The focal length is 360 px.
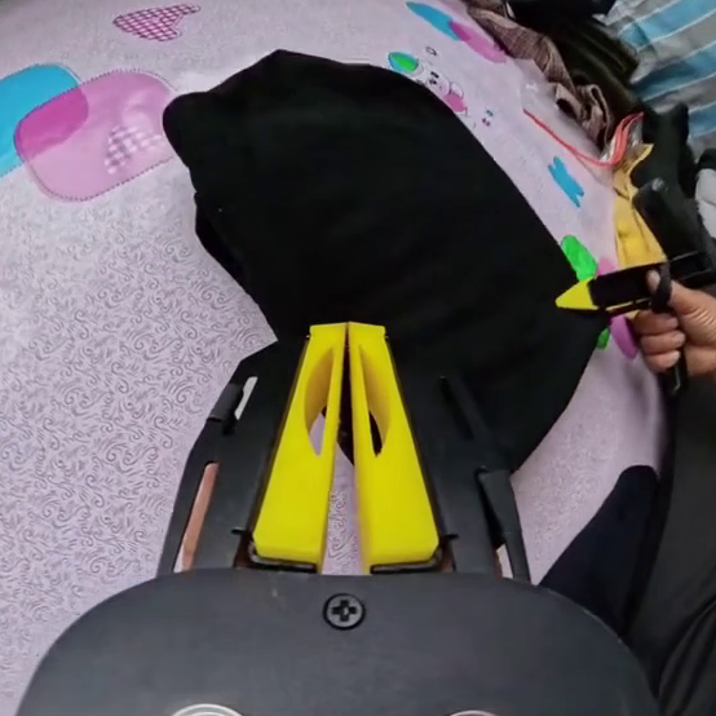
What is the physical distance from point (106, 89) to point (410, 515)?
453 millimetres

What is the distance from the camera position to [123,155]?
25.4 centimetres

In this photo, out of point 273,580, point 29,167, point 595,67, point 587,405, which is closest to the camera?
point 273,580

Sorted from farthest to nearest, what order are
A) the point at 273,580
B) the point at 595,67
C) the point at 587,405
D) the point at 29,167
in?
the point at 595,67
the point at 587,405
the point at 29,167
the point at 273,580

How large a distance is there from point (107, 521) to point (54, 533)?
0.135 feet

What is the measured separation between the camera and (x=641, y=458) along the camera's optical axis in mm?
462

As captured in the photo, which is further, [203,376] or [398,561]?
[203,376]

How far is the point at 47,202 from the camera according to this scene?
0.217 m

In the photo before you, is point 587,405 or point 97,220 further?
point 587,405

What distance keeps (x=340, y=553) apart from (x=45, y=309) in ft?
0.934

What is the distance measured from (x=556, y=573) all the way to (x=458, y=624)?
0.376 meters

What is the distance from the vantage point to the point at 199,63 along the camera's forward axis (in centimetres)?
31.2

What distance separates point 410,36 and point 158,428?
75.0cm

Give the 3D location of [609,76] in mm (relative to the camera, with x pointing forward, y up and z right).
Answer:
(634, 709, 670)

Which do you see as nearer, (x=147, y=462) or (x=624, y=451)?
(x=147, y=462)

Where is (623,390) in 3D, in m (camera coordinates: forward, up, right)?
(0.473, -0.055, 0.406)

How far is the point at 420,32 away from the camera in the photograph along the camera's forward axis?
542 millimetres

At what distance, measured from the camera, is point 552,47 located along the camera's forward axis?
63.0 centimetres

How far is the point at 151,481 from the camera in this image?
0.710 ft

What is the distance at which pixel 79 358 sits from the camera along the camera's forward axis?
21.1 centimetres

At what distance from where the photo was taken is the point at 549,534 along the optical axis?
0.342m

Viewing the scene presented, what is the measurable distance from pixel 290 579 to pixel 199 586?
15 mm

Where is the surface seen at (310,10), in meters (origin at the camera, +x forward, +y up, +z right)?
(0.426, 0.566, -0.069)
